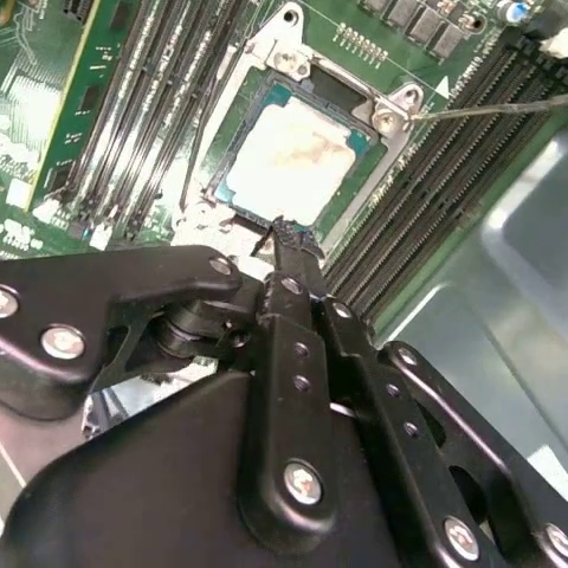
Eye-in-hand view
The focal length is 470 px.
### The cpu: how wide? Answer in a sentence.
Edge to edge, the cpu spans 0.043 meters.

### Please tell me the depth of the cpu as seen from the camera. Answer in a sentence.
Relative to the camera, the cpu sits at a depth of 0.189 meters.

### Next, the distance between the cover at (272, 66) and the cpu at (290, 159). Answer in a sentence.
The vector from the cover to the cpu has a length of 0.035 meters.

